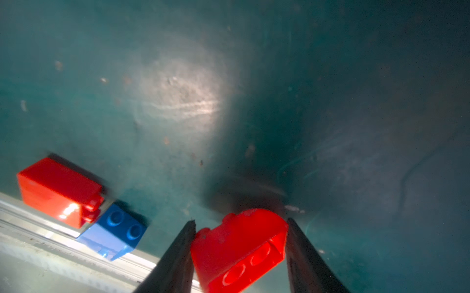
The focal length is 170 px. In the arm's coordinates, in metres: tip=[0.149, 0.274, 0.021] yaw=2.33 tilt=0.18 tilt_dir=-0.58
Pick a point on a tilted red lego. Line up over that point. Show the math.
Tilted red lego: at (236, 251)
Where the gripper would land: (233, 232)
Gap right in the image ~ 0.003 m
Gap up in the image ~ 0.006 m, after correcting for the viewing angle (in raw pixels, the point is below the landing spot)
Image right, in the arm's axes = (cos(yaw), sin(yaw)) = (cos(2.33), sin(2.33)) = (-0.688, 0.725)
Image up, in the arm's axes = (-sin(yaw), cos(yaw)) = (-0.725, -0.688)
Move = gap right * image right + gap up * image up = 0.003 * (-0.688, 0.725) + 0.006 * (-0.725, -0.688) = (-0.006, -0.002) m
New position = tip + move = (0.149, 0.274) + (-0.006, -0.002) = (0.143, 0.272) m
Distance to move = sqrt((-0.006)**2 + (-0.002)**2) = 0.006 m
Lined up before moving (within 0.02 m)? 0.006 < 0.02, so yes
